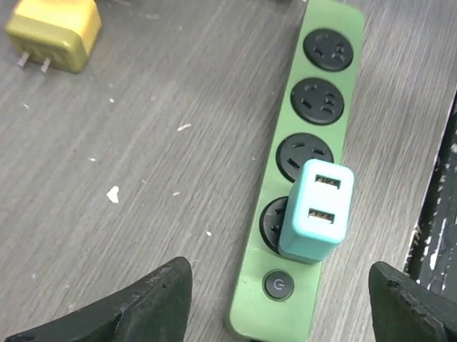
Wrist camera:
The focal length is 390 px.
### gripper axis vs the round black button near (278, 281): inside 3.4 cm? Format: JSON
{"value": false}

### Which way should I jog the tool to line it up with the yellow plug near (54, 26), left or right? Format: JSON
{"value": "left"}

